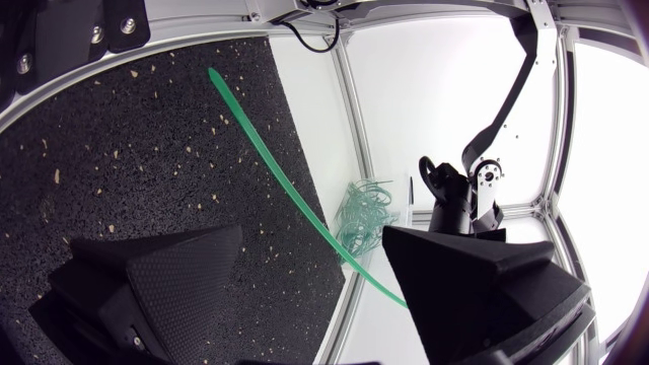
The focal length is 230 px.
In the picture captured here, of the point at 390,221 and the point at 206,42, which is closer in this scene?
the point at 206,42

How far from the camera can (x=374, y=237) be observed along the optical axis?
45.5 cm

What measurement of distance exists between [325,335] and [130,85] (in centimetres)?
57.5

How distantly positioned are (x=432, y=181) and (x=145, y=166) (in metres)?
0.318

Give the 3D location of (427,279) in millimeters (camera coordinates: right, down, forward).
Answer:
(37, 36, 63)

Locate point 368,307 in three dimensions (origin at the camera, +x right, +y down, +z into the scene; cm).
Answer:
(16.3, 41.7, 60.1)

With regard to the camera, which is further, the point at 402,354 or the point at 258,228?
the point at 402,354

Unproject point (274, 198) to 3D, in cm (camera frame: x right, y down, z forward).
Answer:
(-5.8, 3.9, 32.2)

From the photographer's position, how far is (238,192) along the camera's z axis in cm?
25.9

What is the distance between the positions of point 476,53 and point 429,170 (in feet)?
1.717

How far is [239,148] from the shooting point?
10.40 inches

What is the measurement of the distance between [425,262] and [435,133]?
0.717 m

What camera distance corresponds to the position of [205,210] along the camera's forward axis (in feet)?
0.696

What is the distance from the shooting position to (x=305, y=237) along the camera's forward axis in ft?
1.297

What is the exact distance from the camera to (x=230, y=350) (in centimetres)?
20.4

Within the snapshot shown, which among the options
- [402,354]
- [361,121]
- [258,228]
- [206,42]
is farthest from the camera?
[361,121]

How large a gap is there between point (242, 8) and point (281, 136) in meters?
0.197

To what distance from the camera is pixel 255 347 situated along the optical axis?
242 mm

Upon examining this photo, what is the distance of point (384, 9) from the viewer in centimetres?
49.3

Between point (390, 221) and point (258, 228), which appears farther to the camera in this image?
point (390, 221)

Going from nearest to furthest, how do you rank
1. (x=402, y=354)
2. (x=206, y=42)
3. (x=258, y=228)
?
(x=206, y=42)
(x=258, y=228)
(x=402, y=354)

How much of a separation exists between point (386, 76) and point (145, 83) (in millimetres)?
645

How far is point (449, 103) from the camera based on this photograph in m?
0.605
